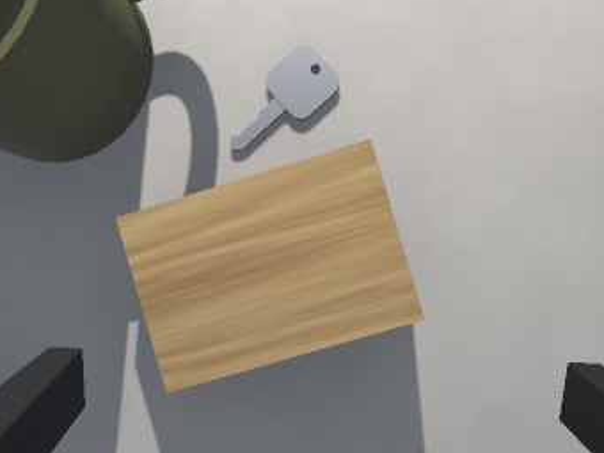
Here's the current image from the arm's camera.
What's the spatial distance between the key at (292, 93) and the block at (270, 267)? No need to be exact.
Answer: 8 cm
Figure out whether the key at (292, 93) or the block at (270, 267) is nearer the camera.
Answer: The block
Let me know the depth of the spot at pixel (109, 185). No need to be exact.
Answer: 24 cm
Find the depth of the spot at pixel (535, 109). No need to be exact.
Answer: 24 cm
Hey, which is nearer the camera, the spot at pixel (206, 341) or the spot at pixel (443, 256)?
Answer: The spot at pixel (206, 341)
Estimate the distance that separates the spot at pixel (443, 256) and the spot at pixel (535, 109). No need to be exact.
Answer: 7 cm
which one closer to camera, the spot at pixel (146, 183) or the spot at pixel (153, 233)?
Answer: The spot at pixel (153, 233)
